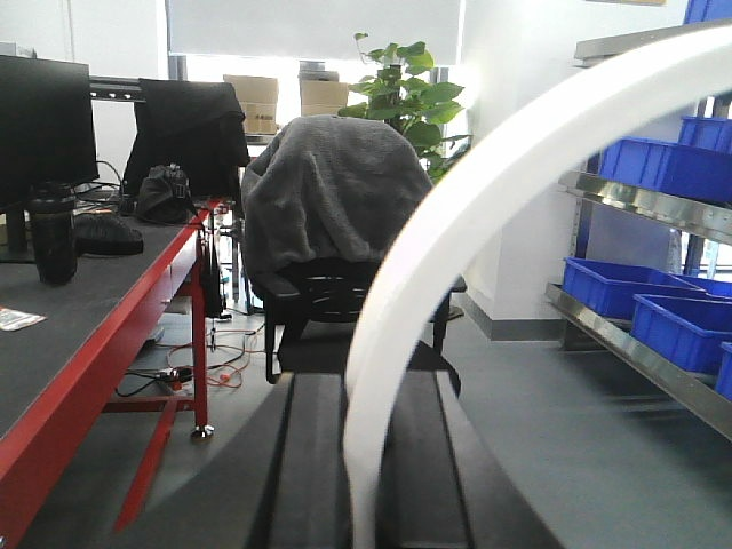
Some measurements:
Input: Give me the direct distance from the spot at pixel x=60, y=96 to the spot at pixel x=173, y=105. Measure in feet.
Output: 2.4 feet
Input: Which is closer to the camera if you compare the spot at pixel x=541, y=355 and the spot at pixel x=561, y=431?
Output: The spot at pixel x=561, y=431
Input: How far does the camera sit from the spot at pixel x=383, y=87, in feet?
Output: 9.5 feet
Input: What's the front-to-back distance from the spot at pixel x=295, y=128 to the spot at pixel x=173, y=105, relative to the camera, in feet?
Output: 1.1 feet
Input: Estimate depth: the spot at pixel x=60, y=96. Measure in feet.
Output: 4.8 feet
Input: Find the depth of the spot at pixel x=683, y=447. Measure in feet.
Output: 6.6 feet
